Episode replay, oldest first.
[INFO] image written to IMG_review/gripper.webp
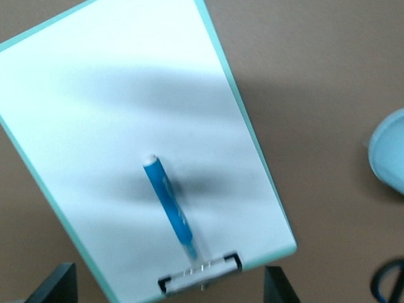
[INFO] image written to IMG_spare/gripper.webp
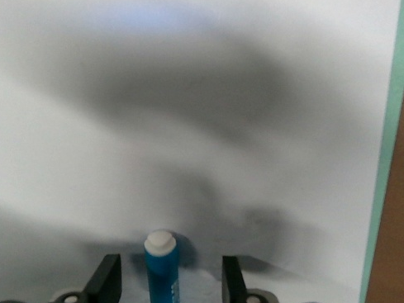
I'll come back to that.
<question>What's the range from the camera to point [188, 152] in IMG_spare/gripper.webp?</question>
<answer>143 mm.</answer>
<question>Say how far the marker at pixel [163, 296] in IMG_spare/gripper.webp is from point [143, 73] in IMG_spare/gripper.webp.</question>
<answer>Close to 106 mm.</answer>
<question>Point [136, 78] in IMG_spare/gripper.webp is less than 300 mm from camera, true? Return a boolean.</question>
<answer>true</answer>
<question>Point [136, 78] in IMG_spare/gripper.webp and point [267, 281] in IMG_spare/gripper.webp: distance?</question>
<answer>Somewhere around 120 mm.</answer>
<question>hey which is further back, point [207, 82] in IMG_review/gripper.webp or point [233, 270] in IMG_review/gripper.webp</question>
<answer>Farther: point [233, 270] in IMG_review/gripper.webp</answer>
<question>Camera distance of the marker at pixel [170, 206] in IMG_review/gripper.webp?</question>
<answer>Roughly 318 mm from the viewpoint.</answer>
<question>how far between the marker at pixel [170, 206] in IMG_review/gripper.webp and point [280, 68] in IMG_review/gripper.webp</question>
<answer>Roughly 169 mm.</answer>
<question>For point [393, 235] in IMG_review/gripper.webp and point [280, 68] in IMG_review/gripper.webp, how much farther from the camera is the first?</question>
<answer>Around 50 mm deeper.</answer>
